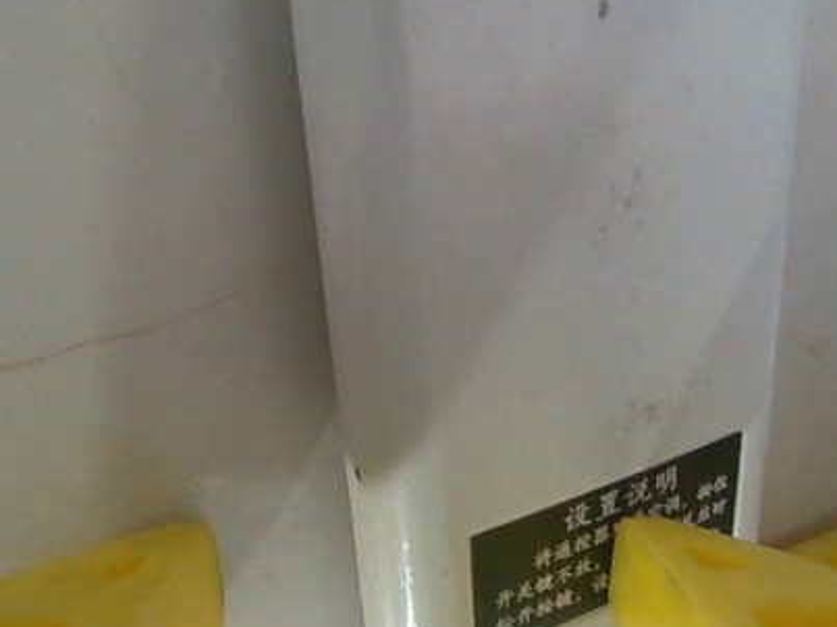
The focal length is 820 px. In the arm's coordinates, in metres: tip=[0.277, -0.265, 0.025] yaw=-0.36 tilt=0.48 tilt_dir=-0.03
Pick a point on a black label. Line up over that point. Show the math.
Black label: pixel (545, 563)
Spot straight below the gripper: (413, 559)
Gap right in the picture ~ 0.011 m
Gap up in the picture ~ 0.003 m
Picture right, in the arm's axes = (cos(yaw), sin(yaw)) = (cos(-0.36), sin(-0.36)) = (0.936, -0.352)
Picture up, in the arm's axes = (-sin(yaw), cos(yaw)) = (0.352, 0.936)
Move = gap right * picture right + gap up * picture up = 0.011 * (0.936, -0.352) + 0.003 * (0.352, 0.936) = (0.011, -0.001) m
Target = tip + move = (0.277, -0.265) + (0.011, -0.001) = (0.288, -0.266) m
Distance to move = sqrt(0.011**2 + (-0.001)**2) = 0.011 m
Lined up before the move (within 0.02 m)? 0.011 < 0.02, so yes
